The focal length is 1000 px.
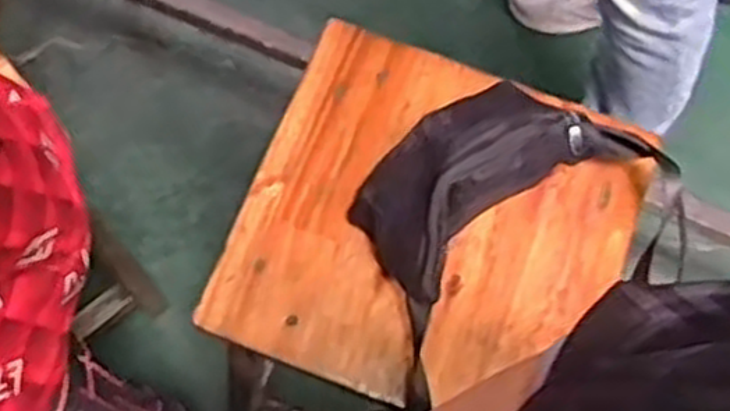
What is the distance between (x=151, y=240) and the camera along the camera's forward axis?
1450 millimetres

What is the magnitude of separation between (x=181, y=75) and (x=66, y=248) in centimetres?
82.4

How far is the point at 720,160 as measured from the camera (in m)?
1.603

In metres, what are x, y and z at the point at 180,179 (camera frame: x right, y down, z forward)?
(-0.280, -0.040, 1.504)

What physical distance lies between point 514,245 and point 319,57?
23.4 cm

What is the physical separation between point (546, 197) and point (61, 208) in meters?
0.390

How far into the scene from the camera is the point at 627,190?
2.768 feet

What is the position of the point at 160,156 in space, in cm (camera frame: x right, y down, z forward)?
(-31.0, -7.4, 150.4)

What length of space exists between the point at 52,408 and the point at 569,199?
45.5 centimetres

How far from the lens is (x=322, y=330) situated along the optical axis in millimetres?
787

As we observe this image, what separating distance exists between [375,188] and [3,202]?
10.52 inches

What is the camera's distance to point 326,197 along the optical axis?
2.687 ft

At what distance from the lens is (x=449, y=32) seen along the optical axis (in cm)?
166.3

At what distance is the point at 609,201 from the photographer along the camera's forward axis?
842 mm

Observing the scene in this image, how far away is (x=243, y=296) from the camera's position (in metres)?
0.791

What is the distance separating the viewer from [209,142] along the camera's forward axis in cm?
153.4

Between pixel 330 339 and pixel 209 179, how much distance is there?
0.776 m

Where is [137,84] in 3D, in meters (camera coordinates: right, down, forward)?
(-0.355, -0.189, 1.540)
